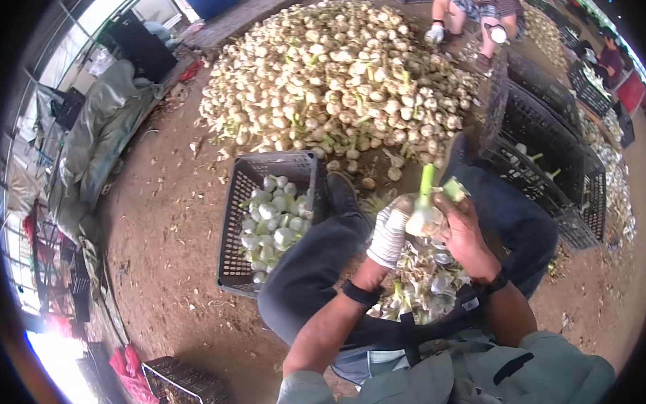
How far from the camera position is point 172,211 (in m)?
1.008

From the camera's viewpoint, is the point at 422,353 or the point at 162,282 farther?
the point at 162,282

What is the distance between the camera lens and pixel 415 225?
307mm

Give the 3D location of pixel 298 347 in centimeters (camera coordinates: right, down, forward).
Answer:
(-4.3, 24.1, 30.6)

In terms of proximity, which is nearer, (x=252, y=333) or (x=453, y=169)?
(x=453, y=169)

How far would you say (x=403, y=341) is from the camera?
364mm

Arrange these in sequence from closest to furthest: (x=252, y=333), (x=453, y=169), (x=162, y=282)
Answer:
(x=453, y=169) < (x=252, y=333) < (x=162, y=282)

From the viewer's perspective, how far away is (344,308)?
324 mm

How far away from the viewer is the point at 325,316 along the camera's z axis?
1.062 ft

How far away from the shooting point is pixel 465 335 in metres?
0.341

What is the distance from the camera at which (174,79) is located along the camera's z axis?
1.326 meters

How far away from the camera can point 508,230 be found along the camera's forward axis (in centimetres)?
43.1

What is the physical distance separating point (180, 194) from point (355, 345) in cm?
112.7

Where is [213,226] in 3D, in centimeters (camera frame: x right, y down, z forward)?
(-50.1, 11.4, 91.7)

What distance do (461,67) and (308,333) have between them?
1.384 metres

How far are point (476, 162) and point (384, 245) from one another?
0.684 meters

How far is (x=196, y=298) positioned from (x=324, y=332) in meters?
0.824

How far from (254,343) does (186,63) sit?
2.049m

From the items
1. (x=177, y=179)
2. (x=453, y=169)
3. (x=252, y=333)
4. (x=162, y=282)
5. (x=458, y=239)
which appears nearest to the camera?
(x=458, y=239)

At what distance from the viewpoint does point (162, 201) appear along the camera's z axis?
1067 millimetres

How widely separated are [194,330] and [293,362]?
831 millimetres

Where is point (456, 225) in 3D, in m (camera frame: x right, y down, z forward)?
(0.200, 0.038, 0.287)
